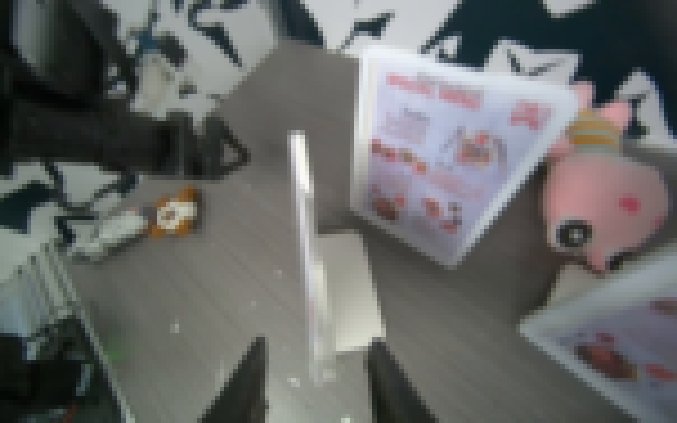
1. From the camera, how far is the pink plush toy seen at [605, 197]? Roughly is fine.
0.25 m
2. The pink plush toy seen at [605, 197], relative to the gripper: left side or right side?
Right
